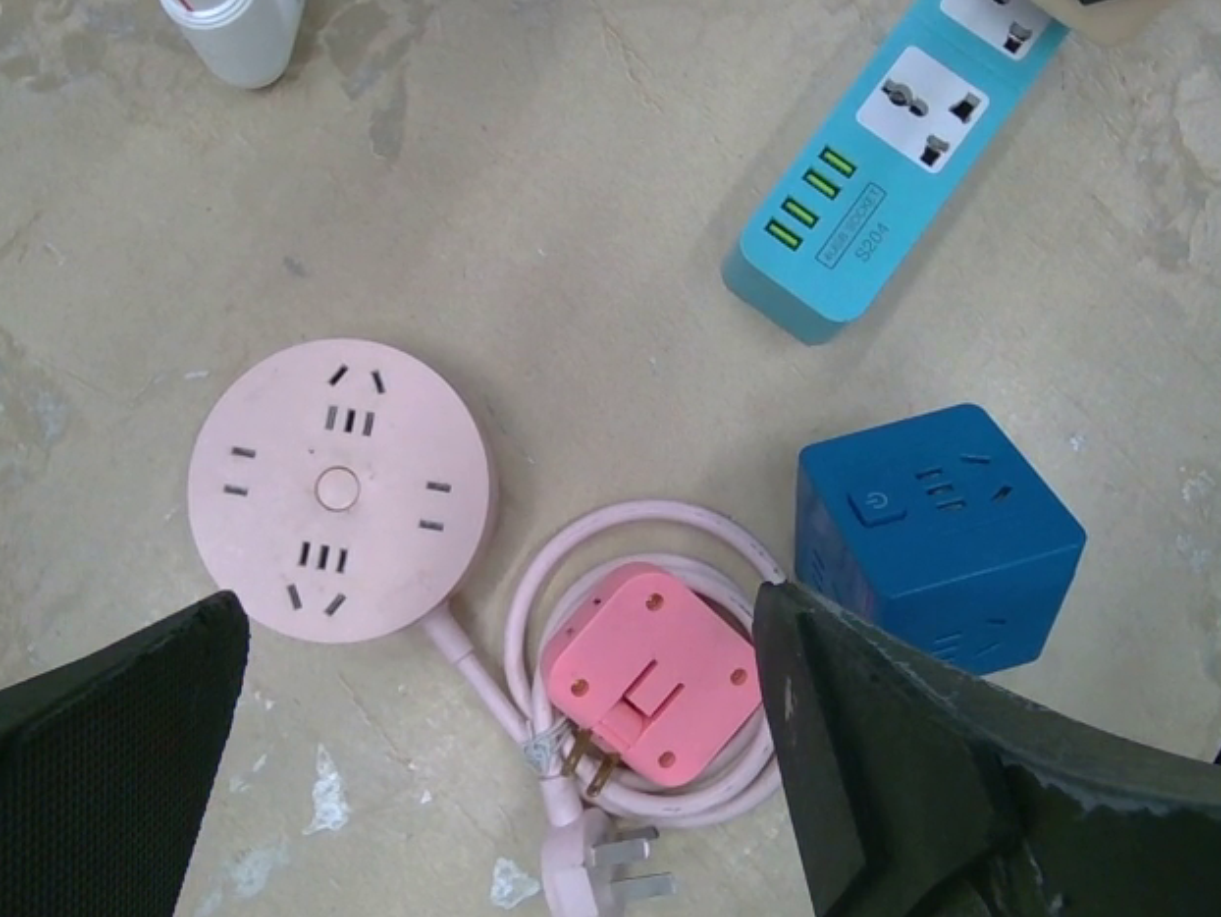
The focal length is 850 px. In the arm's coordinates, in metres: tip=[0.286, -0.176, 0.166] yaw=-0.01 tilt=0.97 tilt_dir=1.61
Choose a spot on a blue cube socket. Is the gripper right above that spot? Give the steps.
Blue cube socket: pixel (939, 535)
Going straight down, the gripper lands at: (559, 582)
Error right in the image ≈ 0.106 m
Error up in the image ≈ 0.015 m
Image right, in the arm's axes = (cos(yaw), sin(yaw)) = (cos(-0.01), sin(-0.01)) = (1.000, -0.010)
Image up, in the arm's axes = (-sin(yaw), cos(yaw)) = (0.010, 1.000)
Move = error right × image right + error up × image up = 0.106 × (1.000, -0.010) + 0.015 × (0.010, 1.000) = (0.106, 0.014) m
Goal = tip + move = (0.286, -0.176) + (0.106, 0.014) = (0.392, -0.162) m
Length of the move = √(0.106² + 0.014²) = 0.107 m
Lined up (within 0.02 m)? 0.107 ≥ 0.02, so no
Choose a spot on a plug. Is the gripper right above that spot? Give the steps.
Plug: pixel (593, 855)
Going straight down, the gripper lands at: (559, 582)
Error right in the image ≈ 0.013 m
Error up in the image ≈ -0.084 m
Image right, in the arm's axes = (cos(yaw), sin(yaw)) = (cos(-0.01), sin(-0.01)) = (1.000, -0.010)
Image up, in the arm's axes = (-sin(yaw), cos(yaw)) = (0.010, 1.000)
Move = error right × image right + error up × image up = 0.013 × (1.000, -0.010) + (-0.084) × (0.010, 1.000) = (0.012, -0.084) m
Goal = tip + move = (0.286, -0.176) + (0.012, -0.084) = (0.298, -0.260) m
Length of the move = √(0.012² + (-0.084)²) = 0.085 m
Lined up (within 0.02 m)? 0.085 ≥ 0.02, so no
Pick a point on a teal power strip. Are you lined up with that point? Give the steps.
Teal power strip: pixel (841, 220)
Going straight down, the gripper lands at: (559, 582)
Error right in the image ≈ 0.094 m
Error up in the image ≈ 0.120 m
Image right, in the arm's axes = (cos(yaw), sin(yaw)) = (cos(-0.01), sin(-0.01)) = (1.000, -0.010)
Image up, in the arm's axes = (-sin(yaw), cos(yaw)) = (0.010, 1.000)
Move = error right × image right + error up × image up = 0.094 × (1.000, -0.010) + 0.120 × (0.010, 1.000) = (0.095, 0.119) m
Goal = tip + move = (0.286, -0.176) + (0.095, 0.119) = (0.381, -0.057) m
Length of the move = √(0.095² + 0.119²) = 0.152 m
Lined up (within 0.02 m)? 0.152 ≥ 0.02, so no
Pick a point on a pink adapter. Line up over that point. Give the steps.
Pink adapter: pixel (650, 676)
Going straight down, the gripper lands at: (559, 582)
Error right in the image ≈ 0.031 m
Error up in the image ≈ -0.029 m
Image right, in the arm's axes = (cos(yaw), sin(yaw)) = (cos(-0.01), sin(-0.01)) = (1.000, -0.010)
Image up, in the arm's axes = (-sin(yaw), cos(yaw)) = (0.010, 1.000)
Move = error right × image right + error up × image up = 0.031 × (1.000, -0.010) + (-0.029) × (0.010, 1.000) = (0.031, -0.029) m
Goal = tip + move = (0.286, -0.176) + (0.031, -0.029) = (0.317, -0.205) m
Length of the move = √(0.031² + (-0.029)²) = 0.042 m
Lined up to begin with (within 0.02 m)? 0.042 ≥ 0.02, so no
